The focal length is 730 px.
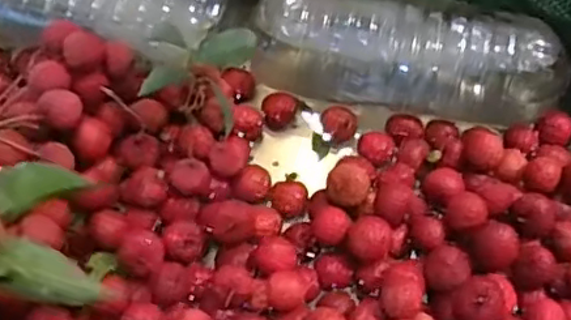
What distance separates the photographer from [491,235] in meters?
0.562

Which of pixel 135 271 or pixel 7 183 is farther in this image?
pixel 135 271

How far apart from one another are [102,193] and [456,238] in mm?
286

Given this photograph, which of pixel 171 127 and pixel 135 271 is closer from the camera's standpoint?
pixel 135 271

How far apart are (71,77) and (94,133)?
50 millimetres

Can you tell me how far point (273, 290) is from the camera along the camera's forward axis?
54.4 cm

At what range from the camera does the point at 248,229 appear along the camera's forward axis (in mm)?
572

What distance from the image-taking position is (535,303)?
0.535 metres

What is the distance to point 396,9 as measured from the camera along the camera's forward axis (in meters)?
0.634

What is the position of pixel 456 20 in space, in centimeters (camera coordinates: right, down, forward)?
(14.9, -12.2, 63.2)

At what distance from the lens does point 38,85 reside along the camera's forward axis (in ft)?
1.937

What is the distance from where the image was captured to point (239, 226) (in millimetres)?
567

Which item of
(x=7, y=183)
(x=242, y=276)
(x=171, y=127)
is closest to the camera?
(x=7, y=183)

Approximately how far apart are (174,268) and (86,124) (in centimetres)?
13.8

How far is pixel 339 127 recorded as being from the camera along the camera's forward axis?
0.642 metres

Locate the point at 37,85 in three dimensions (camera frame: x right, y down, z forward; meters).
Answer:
(-0.197, -0.059, 0.591)

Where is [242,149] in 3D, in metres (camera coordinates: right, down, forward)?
(-0.036, -0.009, 0.609)

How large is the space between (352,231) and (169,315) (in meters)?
0.153

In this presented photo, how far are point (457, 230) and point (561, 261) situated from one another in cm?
8.3

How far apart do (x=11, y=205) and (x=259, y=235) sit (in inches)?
8.82

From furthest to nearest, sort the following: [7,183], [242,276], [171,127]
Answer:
[171,127] → [242,276] → [7,183]

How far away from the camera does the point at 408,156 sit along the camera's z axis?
2.022 ft

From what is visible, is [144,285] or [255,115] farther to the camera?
[255,115]
